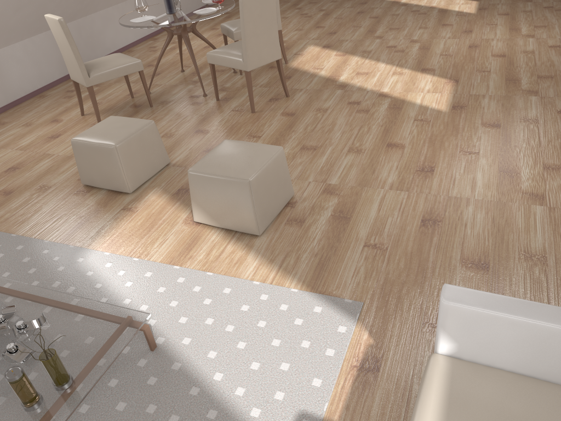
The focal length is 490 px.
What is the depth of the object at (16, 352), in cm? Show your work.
Opposite edges: (6, 346), (28, 358)
Physical span ≈ 10.8 cm
Span in the image = √((28 − 6)² + (358 − 346)²) = 25 px
Distance = focal length × physical span / span in the image = 490 × 10.8 / 25 = 211.7 cm
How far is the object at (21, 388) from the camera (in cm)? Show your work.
Opposite edges: (9, 368), (36, 408)
Physical span ≈ 18.1 cm
Span in the image = √((36 − 9)² + (408 − 368)²) = 48 px
Distance = focal length × physical span / span in the image = 490 × 18.1 / 48 = 184.8 cm
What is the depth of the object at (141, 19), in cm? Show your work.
Opposite edges: (130, 21), (154, 16)
Physical span ≈ 24.7 cm
Span in the image = √((154 − 130)² + (21 − 16)²) = 25 px
Distance = focal length × physical span / span in the image = 490 × 24.7 / 25 = 484.1 cm
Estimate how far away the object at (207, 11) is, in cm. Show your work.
Opposite edges: (193, 13), (218, 8)
Physical span ≈ 24.6 cm
Span in the image = √((218 − 193)² + (13 − 8)²) = 25 px
Distance = focal length × physical span / span in the image = 490 × 24.6 / 25 = 482.2 cm
